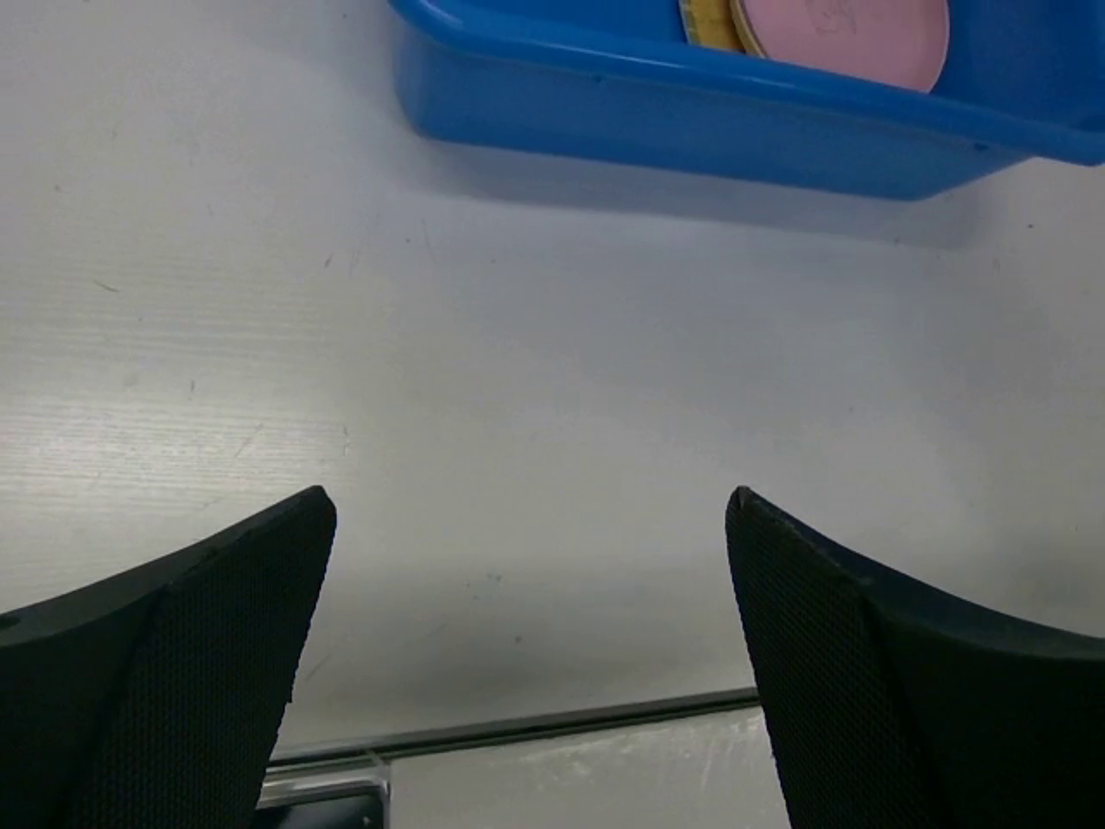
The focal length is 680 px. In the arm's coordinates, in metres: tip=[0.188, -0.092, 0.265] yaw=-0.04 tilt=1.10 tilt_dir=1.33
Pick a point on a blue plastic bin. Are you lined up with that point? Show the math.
Blue plastic bin: pixel (593, 78)
Where the gripper would land if it went straight down: (379, 523)
Error right in the image ~ 0.077 m
Error up in the image ~ 0.217 m
Image right, in the arm's axes = (cos(yaw), sin(yaw)) = (cos(-0.04), sin(-0.04)) = (0.999, -0.040)
Image up, in the arm's axes = (-sin(yaw), cos(yaw)) = (0.040, 0.999)
Move = error right * image right + error up * image up = 0.077 * (0.999, -0.040) + 0.217 * (0.040, 0.999) = (0.086, 0.214) m
Goal = tip + move = (0.188, -0.092) + (0.086, 0.214) = (0.274, 0.122) m
Length of the move = sqrt(0.086**2 + 0.214**2) = 0.231 m
Lined up (within 0.02 m)? 0.231 >= 0.02, so no
